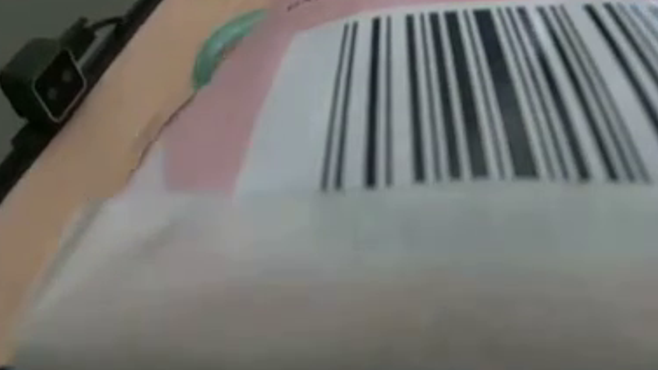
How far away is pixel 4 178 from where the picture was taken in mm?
415

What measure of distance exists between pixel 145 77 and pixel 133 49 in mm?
36

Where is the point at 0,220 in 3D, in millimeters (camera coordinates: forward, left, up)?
(399, 216, -23)

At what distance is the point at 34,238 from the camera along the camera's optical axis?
1.288 feet

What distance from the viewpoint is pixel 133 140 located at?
439 mm

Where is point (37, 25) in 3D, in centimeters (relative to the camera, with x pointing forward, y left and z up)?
(167.6, 82.8, 46.0)

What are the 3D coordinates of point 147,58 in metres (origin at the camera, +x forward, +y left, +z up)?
(0.487, 0.151, 0.107)

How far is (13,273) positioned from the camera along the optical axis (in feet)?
1.245

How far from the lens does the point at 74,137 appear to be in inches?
17.29

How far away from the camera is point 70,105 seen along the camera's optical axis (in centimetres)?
44.1

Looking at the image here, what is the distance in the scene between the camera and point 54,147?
0.434m

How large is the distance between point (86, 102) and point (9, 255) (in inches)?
5.24

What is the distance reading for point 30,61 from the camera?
405 millimetres

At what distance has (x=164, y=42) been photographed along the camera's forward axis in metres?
0.498
